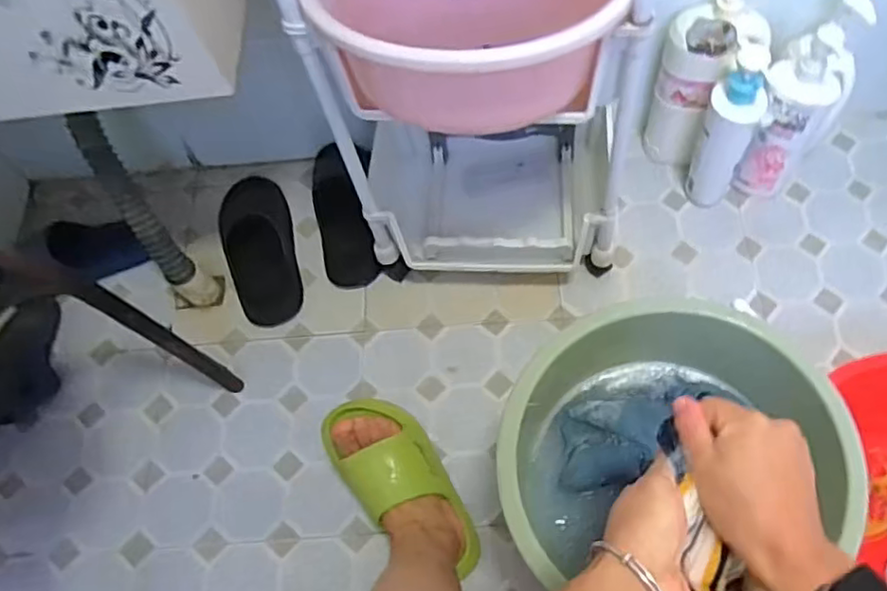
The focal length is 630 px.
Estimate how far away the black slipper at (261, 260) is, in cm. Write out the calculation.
Edges: (246, 177), (276, 327)
Actual span across the line of sight ≈ 23.2 cm
Span in the image = sqrt((276 - 246)^2 + (327 - 177)^2) = 153 px
Distance from the camera = focal length * actual span / span in the image = 630 * 23.2 / 153 = 95.5 cm
